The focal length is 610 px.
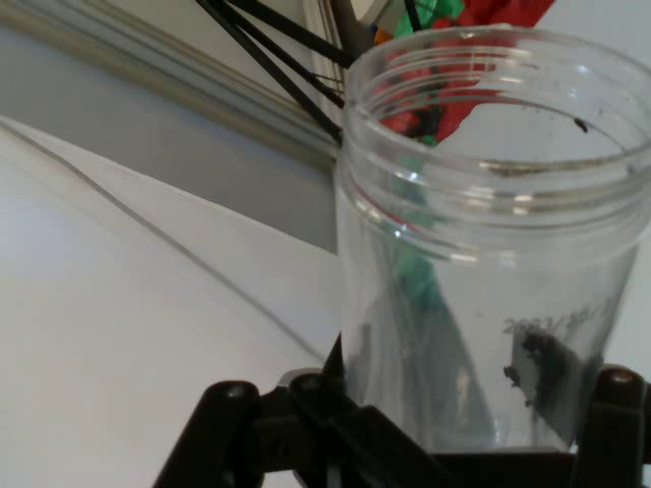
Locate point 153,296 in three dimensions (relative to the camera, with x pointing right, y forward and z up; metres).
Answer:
(-0.209, 0.747, -0.064)

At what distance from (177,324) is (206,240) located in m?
0.17

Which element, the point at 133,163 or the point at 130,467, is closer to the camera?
the point at 130,467

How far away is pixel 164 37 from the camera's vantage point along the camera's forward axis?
1.04 metres

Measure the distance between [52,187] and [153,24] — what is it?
0.43m

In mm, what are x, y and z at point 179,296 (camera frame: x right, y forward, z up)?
(-182, 770, -66)

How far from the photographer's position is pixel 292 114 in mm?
1161

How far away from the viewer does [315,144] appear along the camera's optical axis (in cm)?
119.8

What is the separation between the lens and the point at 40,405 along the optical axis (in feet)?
1.93

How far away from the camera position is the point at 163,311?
2.431 ft

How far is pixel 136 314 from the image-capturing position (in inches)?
28.19

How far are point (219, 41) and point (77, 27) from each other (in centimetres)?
32.8

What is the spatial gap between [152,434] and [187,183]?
0.42 metres

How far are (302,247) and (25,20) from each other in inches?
21.71

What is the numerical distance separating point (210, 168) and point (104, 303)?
1.178ft

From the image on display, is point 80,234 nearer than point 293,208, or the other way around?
point 80,234

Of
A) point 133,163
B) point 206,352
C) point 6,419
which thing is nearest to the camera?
point 6,419

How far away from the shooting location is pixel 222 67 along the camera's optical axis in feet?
3.59

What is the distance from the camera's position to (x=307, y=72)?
3.478 feet

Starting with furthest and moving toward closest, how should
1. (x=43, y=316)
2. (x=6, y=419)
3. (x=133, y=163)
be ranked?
(x=133, y=163) → (x=43, y=316) → (x=6, y=419)

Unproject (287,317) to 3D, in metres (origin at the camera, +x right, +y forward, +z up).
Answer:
(-0.053, 0.855, -0.103)

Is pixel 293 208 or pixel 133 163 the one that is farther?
pixel 293 208

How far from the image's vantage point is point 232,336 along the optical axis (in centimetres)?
77.5
